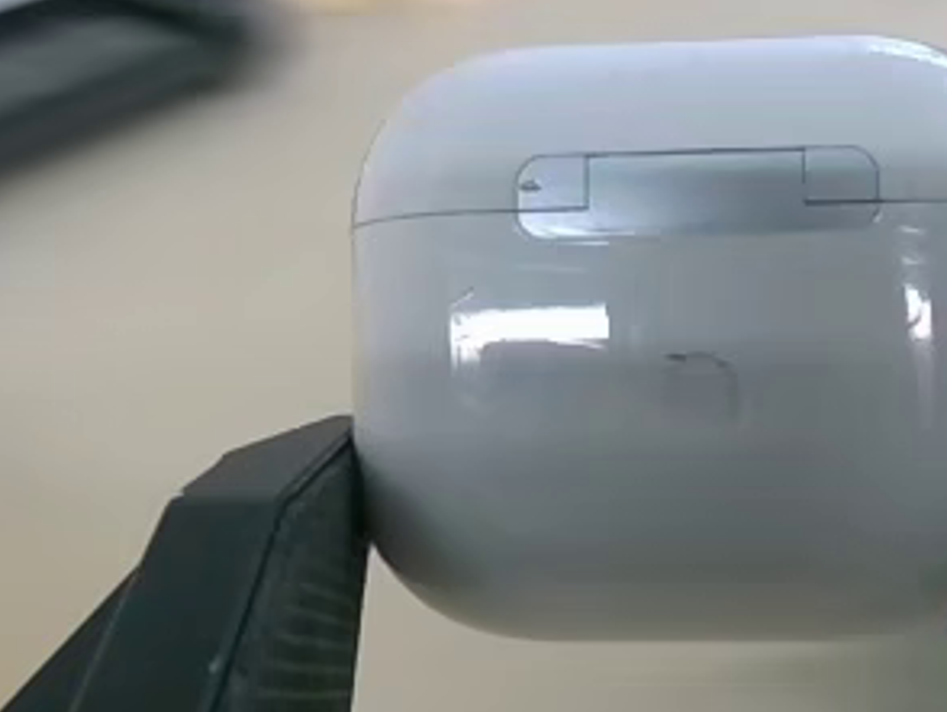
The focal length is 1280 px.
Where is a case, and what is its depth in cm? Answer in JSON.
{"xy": [700, 330], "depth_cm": 8.8}
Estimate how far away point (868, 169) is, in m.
0.09
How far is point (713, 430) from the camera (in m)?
0.09
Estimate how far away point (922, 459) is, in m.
0.09
